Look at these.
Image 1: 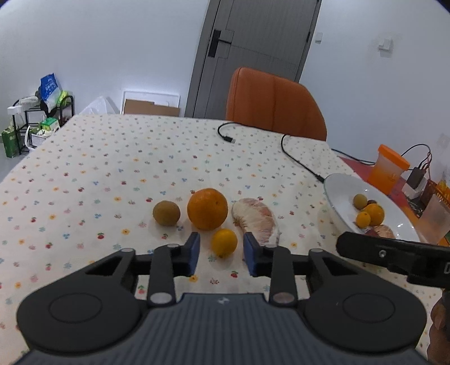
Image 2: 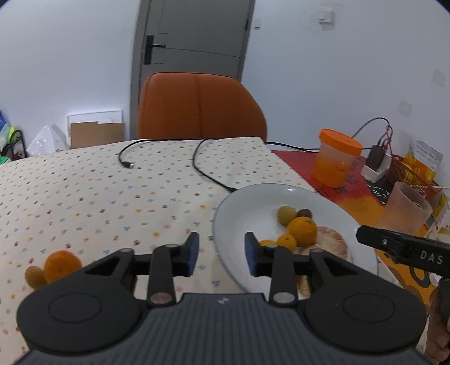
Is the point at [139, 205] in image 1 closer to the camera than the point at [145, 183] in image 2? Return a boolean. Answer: true
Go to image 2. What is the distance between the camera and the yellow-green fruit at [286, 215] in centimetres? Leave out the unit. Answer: 26.8
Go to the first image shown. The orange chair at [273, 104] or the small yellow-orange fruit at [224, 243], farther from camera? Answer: orange chair
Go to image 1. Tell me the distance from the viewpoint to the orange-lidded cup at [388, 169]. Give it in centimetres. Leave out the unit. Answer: 39.8
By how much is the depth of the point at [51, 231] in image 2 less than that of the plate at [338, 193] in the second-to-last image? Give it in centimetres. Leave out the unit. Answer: 10.9
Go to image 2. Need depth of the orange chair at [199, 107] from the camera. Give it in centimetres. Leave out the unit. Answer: 63.7
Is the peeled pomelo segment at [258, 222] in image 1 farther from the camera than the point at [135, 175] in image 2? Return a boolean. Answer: false
